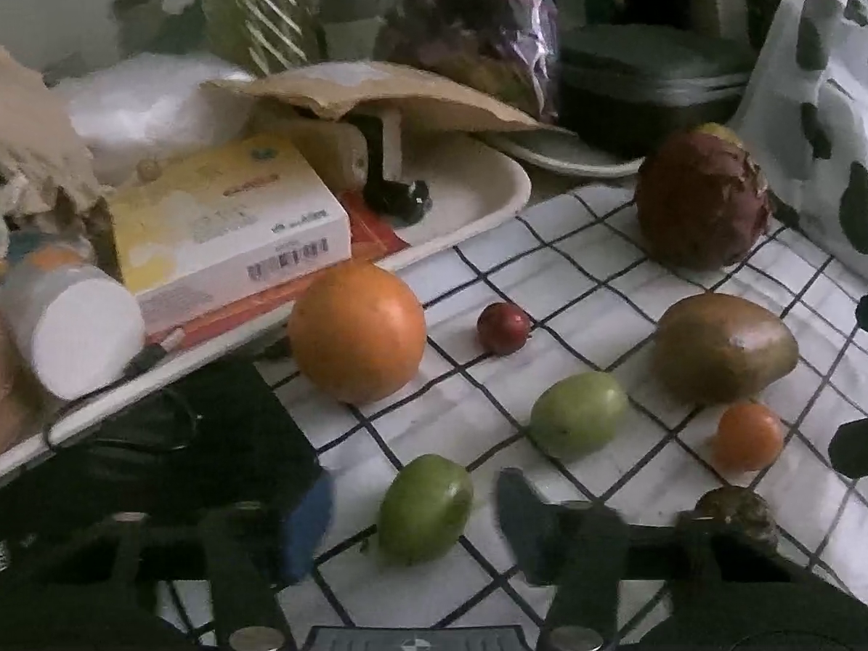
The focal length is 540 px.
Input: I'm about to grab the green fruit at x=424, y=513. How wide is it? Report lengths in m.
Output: Something like 0.027 metres.
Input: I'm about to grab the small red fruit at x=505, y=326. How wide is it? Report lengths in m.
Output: Something like 0.022 metres.
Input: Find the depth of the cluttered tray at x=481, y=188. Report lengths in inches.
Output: The camera is 12.2 inches from the cluttered tray at x=481, y=188.
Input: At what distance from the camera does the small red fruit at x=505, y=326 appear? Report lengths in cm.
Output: Somewhere near 22.3 centimetres.
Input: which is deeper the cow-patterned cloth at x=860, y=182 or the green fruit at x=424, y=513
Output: Probably the cow-patterned cloth.
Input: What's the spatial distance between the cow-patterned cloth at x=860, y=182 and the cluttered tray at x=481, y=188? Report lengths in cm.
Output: My estimate is 26.8 centimetres.
